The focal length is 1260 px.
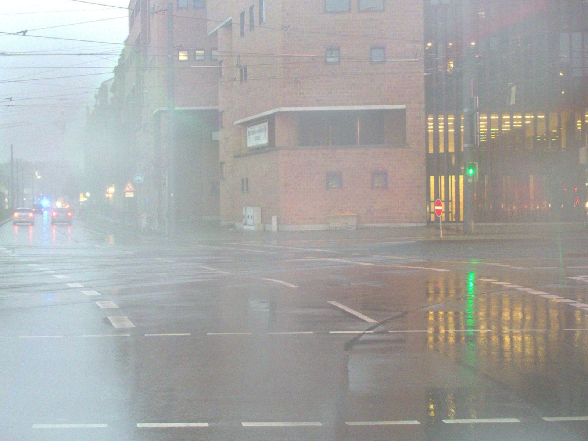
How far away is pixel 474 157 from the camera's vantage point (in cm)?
5875

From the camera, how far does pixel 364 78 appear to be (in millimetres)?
66793

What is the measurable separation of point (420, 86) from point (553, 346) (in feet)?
87.1

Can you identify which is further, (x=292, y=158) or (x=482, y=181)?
(x=292, y=158)

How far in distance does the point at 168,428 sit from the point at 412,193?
59.0 meters

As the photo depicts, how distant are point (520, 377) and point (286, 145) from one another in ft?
92.9

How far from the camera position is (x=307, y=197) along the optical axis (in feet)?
220

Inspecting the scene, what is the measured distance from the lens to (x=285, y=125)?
68.7 m

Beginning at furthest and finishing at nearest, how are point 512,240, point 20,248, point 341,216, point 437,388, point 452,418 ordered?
point 341,216, point 20,248, point 512,240, point 437,388, point 452,418

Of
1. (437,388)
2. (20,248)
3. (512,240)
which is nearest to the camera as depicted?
(437,388)

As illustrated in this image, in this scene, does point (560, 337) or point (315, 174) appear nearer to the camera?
point (560, 337)

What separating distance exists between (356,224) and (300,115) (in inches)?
281

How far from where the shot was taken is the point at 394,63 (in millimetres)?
66708

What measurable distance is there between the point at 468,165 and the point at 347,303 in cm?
963

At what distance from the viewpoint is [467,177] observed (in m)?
66.4

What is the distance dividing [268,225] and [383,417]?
62.1 m

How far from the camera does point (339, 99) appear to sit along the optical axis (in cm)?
6687

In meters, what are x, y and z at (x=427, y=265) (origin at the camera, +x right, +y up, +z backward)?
(2.89, -0.97, -27.20)

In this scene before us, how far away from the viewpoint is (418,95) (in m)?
66.7

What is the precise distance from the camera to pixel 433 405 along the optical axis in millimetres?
9374

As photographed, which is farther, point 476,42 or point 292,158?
point 292,158

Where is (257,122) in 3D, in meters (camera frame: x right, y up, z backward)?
(-2.26, 5.96, -76.93)

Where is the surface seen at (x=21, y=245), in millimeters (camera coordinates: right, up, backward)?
(-12523, -1150, -57810)
